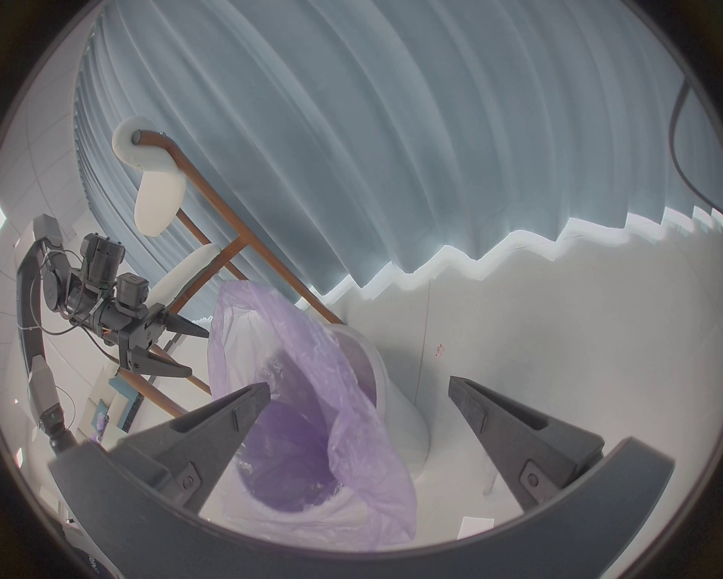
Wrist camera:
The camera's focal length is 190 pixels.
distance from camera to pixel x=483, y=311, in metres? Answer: 0.389 m or so.
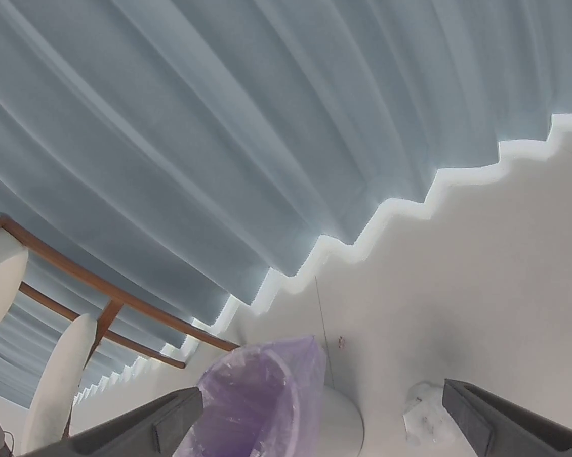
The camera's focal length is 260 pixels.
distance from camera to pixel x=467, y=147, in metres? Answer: 0.553 m or so.
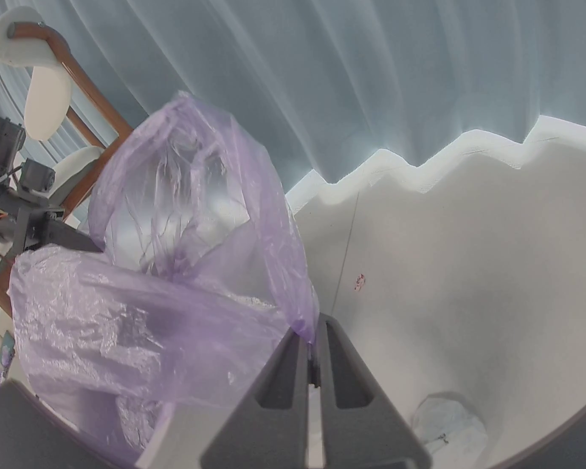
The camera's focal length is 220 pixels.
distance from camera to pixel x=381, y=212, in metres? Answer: 0.416 m or so.
